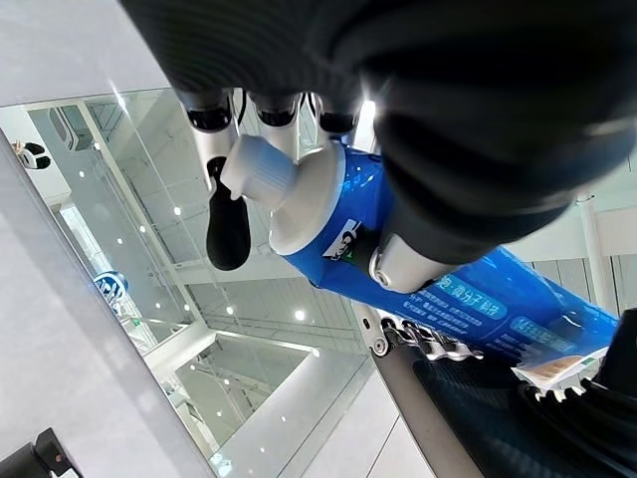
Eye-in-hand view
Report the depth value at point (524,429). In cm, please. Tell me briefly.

Looks like 13.3 centimeters.

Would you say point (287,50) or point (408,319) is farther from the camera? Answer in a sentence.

That's point (408,319).

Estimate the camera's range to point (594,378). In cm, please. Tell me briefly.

About 14.0 centimeters.

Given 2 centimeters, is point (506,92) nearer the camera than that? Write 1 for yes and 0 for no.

0

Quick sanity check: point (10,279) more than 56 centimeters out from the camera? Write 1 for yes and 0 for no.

0

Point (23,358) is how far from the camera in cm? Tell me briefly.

Somewhere near 37.9 centimeters.

